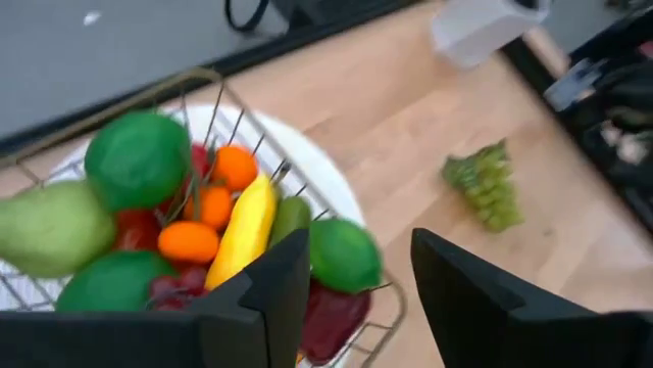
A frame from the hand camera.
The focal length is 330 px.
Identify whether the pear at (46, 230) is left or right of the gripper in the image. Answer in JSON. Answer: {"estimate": "left"}
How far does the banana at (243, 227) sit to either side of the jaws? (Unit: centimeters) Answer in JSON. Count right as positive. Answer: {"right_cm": -7.8}
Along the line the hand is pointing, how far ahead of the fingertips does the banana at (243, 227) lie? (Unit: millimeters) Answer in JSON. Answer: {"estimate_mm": 138}
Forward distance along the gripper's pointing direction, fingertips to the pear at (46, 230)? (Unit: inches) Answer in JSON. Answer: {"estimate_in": 3.7}
